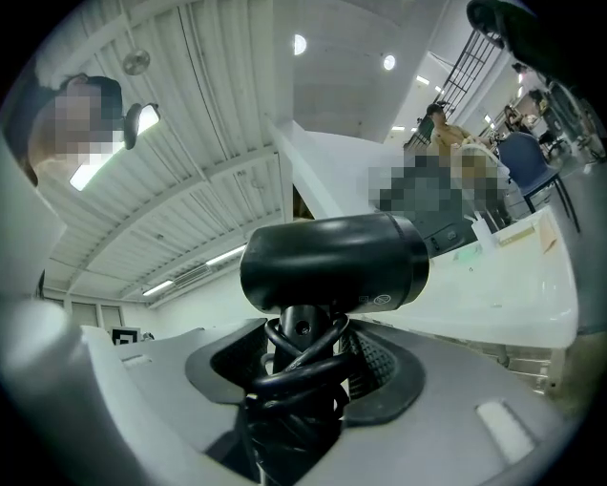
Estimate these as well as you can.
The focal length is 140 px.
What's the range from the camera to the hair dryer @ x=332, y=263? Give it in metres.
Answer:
~0.088 m
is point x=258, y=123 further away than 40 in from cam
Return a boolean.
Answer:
true
